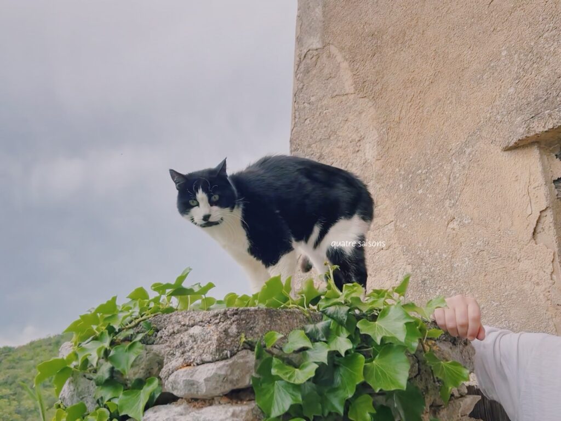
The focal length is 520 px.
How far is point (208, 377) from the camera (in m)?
0.599
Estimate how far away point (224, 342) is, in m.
0.632
